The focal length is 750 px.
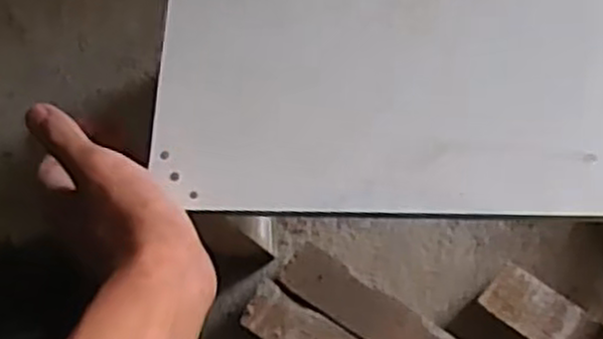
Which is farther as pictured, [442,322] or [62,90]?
[62,90]

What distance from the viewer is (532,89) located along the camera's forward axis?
0.42 meters

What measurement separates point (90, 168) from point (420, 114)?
0.587 feet

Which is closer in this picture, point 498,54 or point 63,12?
point 498,54

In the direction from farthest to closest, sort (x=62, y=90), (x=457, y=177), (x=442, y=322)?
(x=62, y=90)
(x=442, y=322)
(x=457, y=177)

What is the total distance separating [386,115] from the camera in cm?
43.1

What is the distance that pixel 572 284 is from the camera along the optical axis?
58.2 centimetres

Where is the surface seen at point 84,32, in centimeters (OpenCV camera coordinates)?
(-19.7, -12.8, 72.7)

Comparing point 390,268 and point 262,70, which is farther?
point 390,268

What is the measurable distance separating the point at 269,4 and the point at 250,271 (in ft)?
0.81

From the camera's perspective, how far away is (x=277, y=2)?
1.493 ft

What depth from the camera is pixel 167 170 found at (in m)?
0.43

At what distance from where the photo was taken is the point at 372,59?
1.452 feet

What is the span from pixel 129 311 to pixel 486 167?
19.8 cm

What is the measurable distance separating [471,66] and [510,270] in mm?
192

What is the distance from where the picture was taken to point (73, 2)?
0.74m

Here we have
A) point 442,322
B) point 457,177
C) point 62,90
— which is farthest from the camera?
point 62,90

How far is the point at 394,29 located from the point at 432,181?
0.10 metres

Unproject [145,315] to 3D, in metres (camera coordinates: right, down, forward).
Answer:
(-0.070, 0.067, 0.361)

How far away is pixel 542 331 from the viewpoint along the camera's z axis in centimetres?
53.7

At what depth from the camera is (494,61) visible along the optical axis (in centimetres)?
43.0

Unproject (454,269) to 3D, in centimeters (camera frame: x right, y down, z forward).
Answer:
(12.5, 8.1, 60.3)

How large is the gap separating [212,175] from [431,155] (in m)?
0.12
